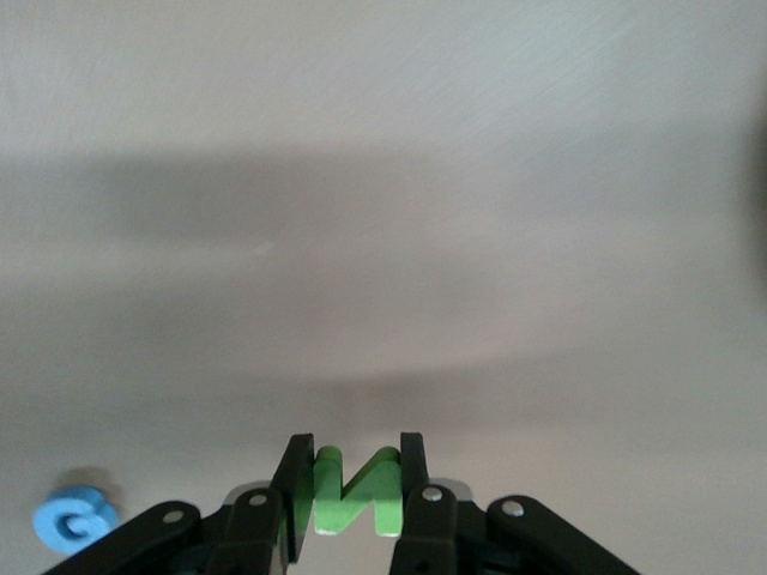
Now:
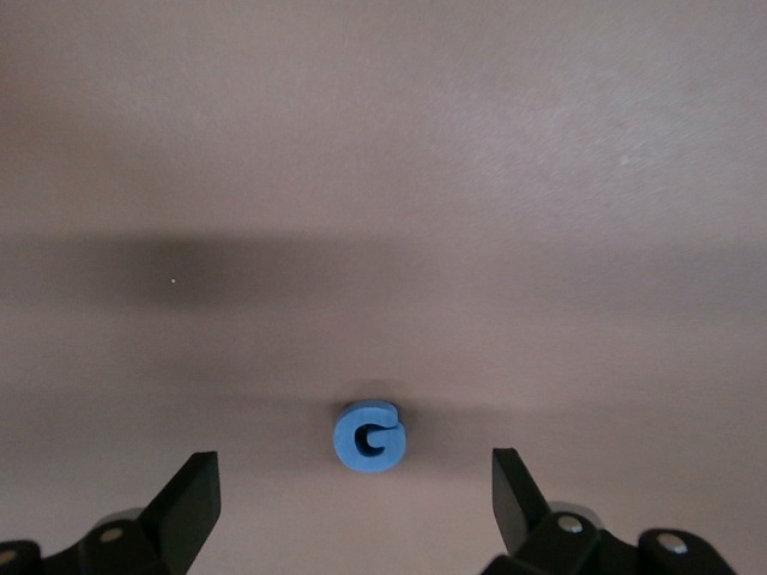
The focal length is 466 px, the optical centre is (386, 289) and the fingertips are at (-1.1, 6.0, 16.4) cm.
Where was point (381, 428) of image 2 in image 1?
[83, 513]
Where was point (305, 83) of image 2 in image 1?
out of view
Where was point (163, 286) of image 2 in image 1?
out of view
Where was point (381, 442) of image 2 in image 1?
[83, 527]
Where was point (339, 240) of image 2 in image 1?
out of view
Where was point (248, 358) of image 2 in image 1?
out of view
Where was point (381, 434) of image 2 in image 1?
[82, 520]
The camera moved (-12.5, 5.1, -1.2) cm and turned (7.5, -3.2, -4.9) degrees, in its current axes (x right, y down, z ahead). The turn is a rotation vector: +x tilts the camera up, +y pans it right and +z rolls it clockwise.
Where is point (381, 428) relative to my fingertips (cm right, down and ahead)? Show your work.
Same point in image 1: (83, 513)
Lens distortion: small
Without the rotation = (83, 513) rotated by (-7.5, 3.2, 4.9) degrees = (78, 556)
Shift in x = 78 - 381 = -303 px
Pixels from centre = 78 - 386 = -308 px
Depth = (focal length * move right - pixels from centre * move ahead) / shift = (466 * (-12.5) - (-308) * (-1.2)) / (-303) = (-5825 - 369.6) / (-303) = -6194.6 / (-303) = 20.4 cm
Right of the camera = (x - centre x) * depth / focal length = (381 - 386) * 20.4 / 466 = -0.2 cm
Down from the camera = (y - centre y) * depth / focal length = (428 - 289) * 20.4 / 466 = 6.1 cm
Offset = (right, down, depth) - fingertips = (-0.2, 6.1, 20.4) - (-1.1, 6.0, 16.4) = (0.9, 0.1, 4.0) cm
Between the fingers? no
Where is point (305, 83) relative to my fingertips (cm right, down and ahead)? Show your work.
Same point in image 1: out of view, so can't triangulate
Estimated depth: about 18.4 cm
Right of the camera = (x - centre x) * depth / focal length = (305 - 386) * 18.4 / 466 = -3.2 cm
Down from the camera = (y - centre y) * depth / focal length = (83 - 289) * 18.4 / 466 = -8.1 cm
Offset = (right, down, depth) - fingertips = (-3.2, -8.1, 18.4) - (-1.1, 6.0, 16.4) = (-2.1, -14.1, 2.0) cm
Between the fingers? no
